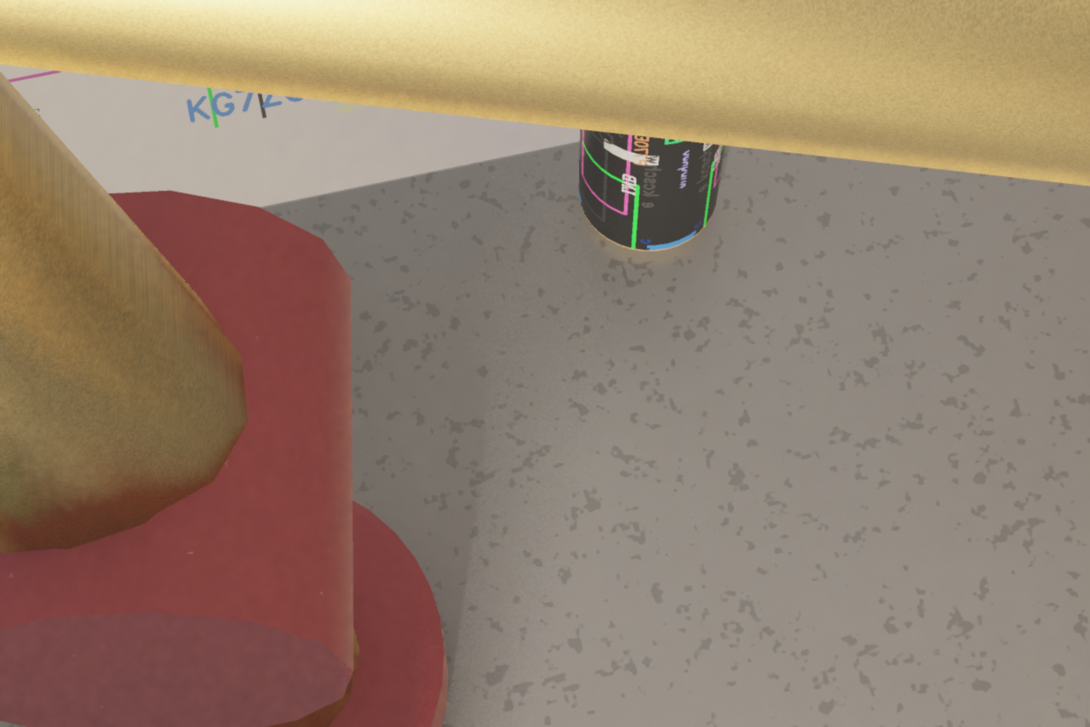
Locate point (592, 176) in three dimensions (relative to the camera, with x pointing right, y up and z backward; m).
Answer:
(0.017, 0.068, -0.708)

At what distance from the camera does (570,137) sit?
163.2 cm

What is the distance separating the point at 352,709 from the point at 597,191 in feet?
0.695

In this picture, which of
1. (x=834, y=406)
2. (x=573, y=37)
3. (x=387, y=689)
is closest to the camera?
(x=573, y=37)

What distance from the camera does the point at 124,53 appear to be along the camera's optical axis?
10.83 inches

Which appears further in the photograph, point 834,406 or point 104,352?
point 834,406

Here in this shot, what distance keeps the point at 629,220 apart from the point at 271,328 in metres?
0.263

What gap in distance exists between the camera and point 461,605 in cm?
67.6

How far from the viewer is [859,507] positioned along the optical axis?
0.691 metres

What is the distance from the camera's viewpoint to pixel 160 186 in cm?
161.3

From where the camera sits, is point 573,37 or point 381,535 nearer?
point 573,37

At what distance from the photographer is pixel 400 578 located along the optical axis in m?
0.643

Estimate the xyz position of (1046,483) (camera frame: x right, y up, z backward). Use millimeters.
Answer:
(179, -43, -695)

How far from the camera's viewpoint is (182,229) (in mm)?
475

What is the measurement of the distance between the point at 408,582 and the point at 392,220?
0.164 m

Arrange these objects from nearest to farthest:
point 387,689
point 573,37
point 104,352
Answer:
point 573,37
point 104,352
point 387,689

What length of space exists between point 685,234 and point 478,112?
0.439 m

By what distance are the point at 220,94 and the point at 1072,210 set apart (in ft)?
3.410

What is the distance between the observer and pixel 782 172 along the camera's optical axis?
754mm

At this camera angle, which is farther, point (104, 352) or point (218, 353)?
point (218, 353)

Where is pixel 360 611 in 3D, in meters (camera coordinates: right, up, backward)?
(-0.060, -0.081, -0.638)

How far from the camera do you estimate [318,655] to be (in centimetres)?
46.3

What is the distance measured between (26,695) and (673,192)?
1.029 feet
